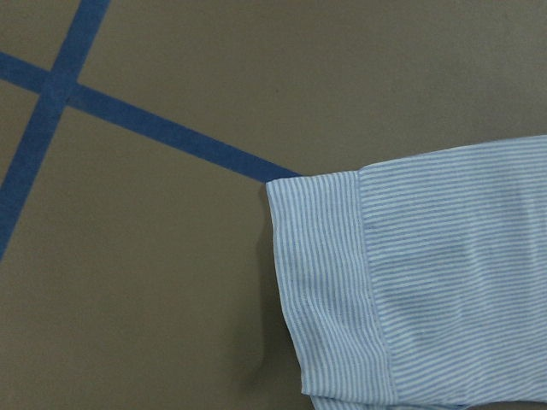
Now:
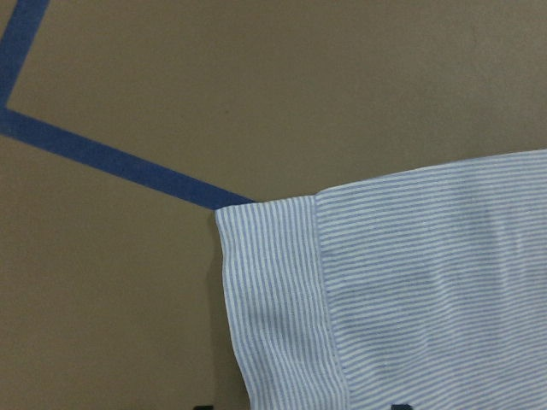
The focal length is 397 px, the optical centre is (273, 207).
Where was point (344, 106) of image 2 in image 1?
[386, 87]
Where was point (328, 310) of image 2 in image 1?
[370, 279]
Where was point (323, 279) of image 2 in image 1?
[365, 250]
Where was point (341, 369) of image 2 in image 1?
[382, 334]
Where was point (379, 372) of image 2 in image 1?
[416, 339]
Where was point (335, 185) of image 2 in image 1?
[376, 162]
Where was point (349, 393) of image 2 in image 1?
[391, 356]
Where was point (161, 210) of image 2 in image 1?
[217, 181]
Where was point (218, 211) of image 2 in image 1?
[269, 183]
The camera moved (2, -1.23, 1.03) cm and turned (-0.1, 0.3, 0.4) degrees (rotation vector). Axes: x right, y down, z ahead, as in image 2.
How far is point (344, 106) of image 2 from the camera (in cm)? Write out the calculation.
Same point in image 1: (386, 87)
Lens distortion: small
With the camera's turn undone = (386, 87) rotated by (0.1, -0.3, -0.4) degrees = (383, 86)
Parallax in x = 383 - 344 = 39 px
Pixels from centre = 383 - 273 = 110 px
Depth = (focal length × move right - pixels from centre × move ahead) / parallax = (397 × 2 - 110 × 1.03) / 39 = (794 - 113.3) / 39 = 680.7 / 39 = 17.5 cm
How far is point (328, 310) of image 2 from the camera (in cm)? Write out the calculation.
Same point in image 1: (370, 279)
Lens distortion: small
With the camera's turn undone = (370, 279) rotated by (0.1, -0.3, -0.4) degrees = (368, 278)
Parallax in x = 368 - 328 = 40 px
Pixels from centre = 368 - 273 = 95 px
Depth = (focal length × move right - pixels from centre × move ahead) / parallax = (397 × 2 - 95 × 1.03) / 40 = (794 - 97.85) / 40 = 696.15 / 40 = 17.4 cm
